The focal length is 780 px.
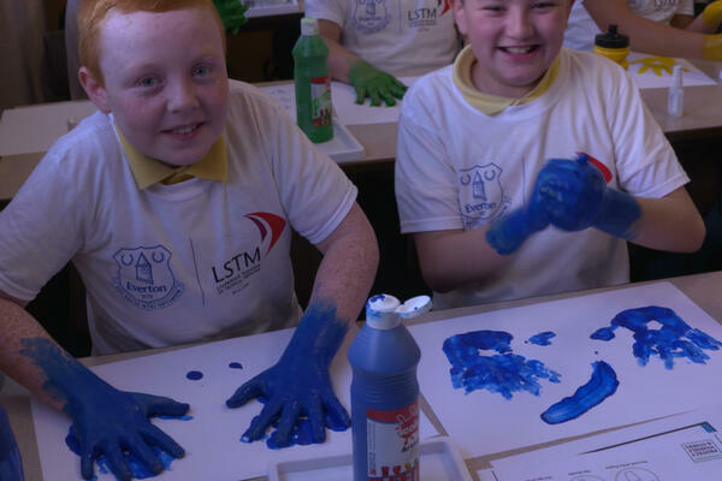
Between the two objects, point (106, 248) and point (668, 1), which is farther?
point (668, 1)

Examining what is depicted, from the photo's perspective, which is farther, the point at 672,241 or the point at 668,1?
the point at 668,1

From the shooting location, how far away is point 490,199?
1.46 meters

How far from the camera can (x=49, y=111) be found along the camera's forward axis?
6.83 ft

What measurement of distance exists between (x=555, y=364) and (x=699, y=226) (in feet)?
1.55

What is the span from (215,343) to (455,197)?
52 cm

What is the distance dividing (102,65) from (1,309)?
1.22ft

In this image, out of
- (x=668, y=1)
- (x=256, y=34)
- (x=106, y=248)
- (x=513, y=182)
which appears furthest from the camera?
(x=256, y=34)

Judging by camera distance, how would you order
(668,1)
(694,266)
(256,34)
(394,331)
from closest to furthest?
1. (394,331)
2. (694,266)
3. (668,1)
4. (256,34)

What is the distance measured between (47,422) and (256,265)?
425 millimetres

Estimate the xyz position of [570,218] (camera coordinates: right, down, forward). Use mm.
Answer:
(301, -32, 1121)

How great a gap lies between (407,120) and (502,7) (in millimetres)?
267

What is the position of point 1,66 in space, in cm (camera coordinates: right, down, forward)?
(-137, -66, 298)

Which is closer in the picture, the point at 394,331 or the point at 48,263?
the point at 394,331

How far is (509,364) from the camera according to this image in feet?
3.69

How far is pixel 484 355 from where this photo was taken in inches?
45.1

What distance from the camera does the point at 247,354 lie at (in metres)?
1.17

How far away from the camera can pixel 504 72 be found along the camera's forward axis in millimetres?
1393

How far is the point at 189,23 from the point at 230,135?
0.77 ft

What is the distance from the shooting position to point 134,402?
40.7 inches

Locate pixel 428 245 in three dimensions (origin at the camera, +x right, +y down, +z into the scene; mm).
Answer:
(124, 10, 1422)

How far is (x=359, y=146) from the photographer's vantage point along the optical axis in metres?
1.79

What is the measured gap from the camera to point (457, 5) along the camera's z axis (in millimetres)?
1445
